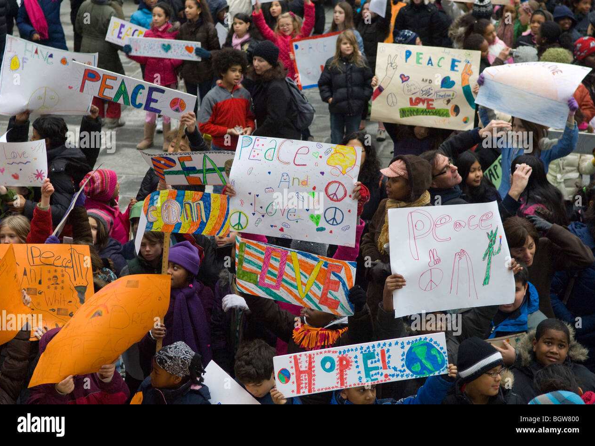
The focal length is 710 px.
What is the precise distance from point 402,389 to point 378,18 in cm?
645

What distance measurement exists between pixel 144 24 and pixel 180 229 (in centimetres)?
562

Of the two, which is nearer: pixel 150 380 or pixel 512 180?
pixel 150 380

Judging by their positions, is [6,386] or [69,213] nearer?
[6,386]

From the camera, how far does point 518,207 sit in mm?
4834

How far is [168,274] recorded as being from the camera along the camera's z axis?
13.8 ft

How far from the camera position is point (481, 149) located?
608 centimetres

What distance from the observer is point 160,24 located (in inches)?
342

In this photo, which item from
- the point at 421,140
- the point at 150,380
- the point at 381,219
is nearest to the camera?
the point at 150,380

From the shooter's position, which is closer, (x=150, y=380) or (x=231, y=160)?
(x=150, y=380)

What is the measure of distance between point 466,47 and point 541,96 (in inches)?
111

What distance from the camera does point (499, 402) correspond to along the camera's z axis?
12.0ft

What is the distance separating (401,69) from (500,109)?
5.38ft

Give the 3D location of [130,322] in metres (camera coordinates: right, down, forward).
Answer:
(-0.87, 0.52, 3.72)

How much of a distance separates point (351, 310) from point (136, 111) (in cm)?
695

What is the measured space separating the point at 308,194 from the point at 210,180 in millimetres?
738

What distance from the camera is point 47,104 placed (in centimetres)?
603

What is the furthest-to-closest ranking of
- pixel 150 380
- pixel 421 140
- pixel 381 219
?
pixel 421 140 > pixel 381 219 > pixel 150 380

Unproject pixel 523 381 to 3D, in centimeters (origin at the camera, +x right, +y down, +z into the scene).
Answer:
(126, 89, 399)

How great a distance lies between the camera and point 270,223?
4641mm

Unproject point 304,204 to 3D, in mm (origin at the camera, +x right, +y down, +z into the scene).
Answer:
(45, -117, 4578)

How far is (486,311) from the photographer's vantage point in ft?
13.7
